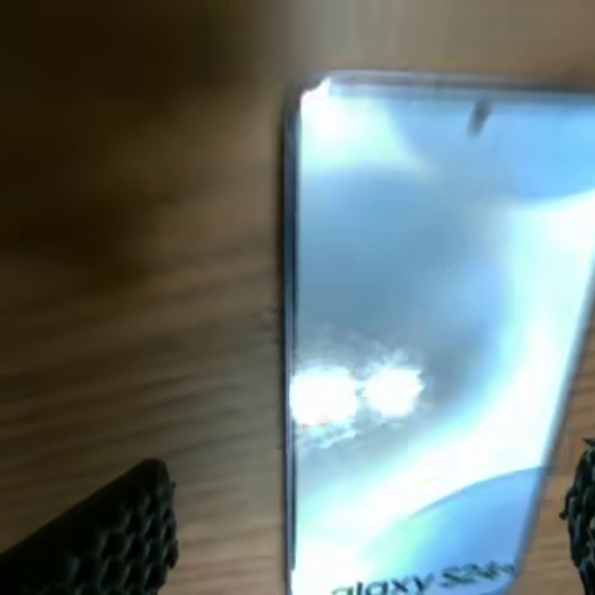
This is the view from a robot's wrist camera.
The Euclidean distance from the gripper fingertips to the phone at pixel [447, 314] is 0.053 m.
